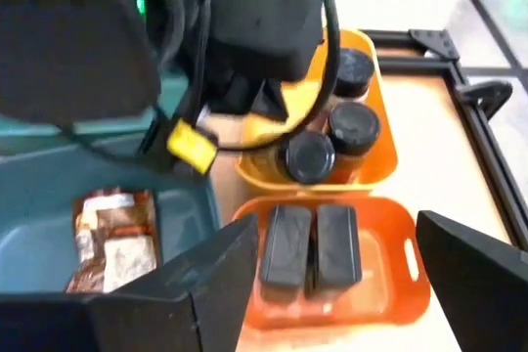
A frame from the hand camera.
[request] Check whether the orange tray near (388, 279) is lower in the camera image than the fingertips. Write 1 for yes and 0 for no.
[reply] 1.
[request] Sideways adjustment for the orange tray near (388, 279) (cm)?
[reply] Right: 6.9 cm.
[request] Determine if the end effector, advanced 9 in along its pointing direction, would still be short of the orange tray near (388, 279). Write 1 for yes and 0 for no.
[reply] 0
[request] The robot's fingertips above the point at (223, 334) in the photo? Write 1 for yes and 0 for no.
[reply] 1.
